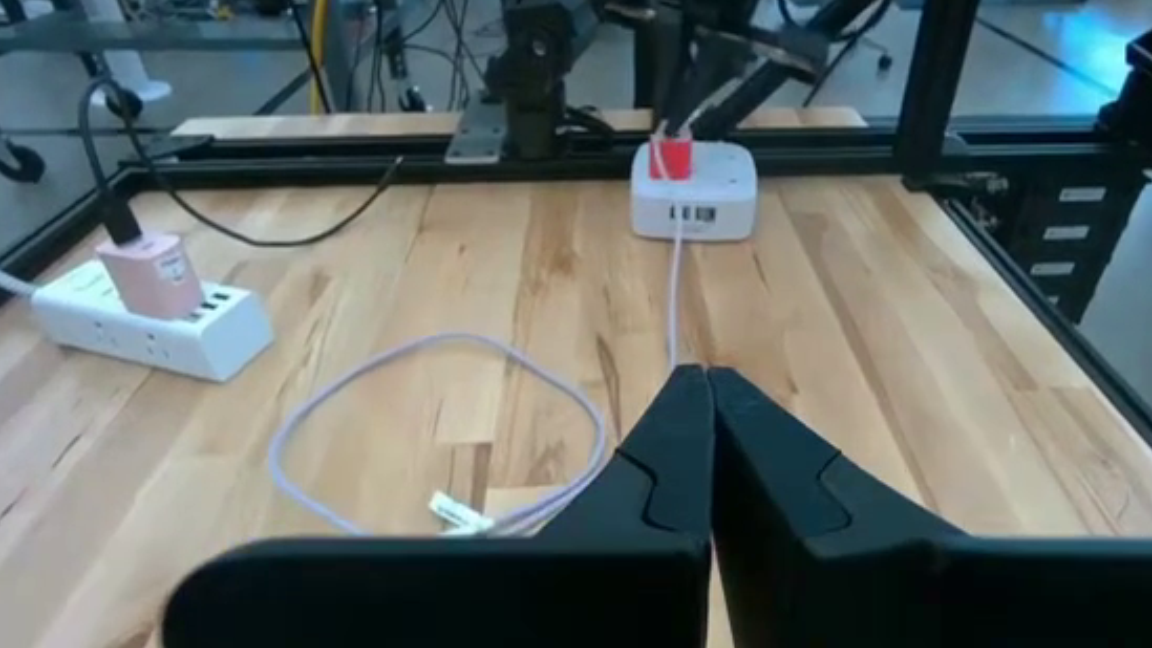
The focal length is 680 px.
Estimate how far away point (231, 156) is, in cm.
64.8
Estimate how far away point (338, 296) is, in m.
0.487
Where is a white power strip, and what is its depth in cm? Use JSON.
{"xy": [202, 347], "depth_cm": 39.6}
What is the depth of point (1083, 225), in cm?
68.5
